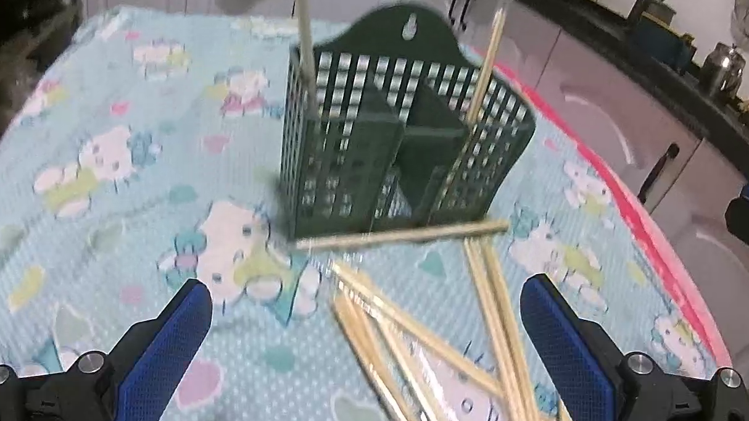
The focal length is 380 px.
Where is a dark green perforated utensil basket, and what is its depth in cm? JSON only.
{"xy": [383, 154], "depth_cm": 24.3}
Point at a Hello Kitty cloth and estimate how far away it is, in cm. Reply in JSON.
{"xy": [132, 176], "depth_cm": 27.8}
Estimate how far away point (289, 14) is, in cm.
131.5
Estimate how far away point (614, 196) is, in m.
0.427
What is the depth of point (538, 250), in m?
0.322
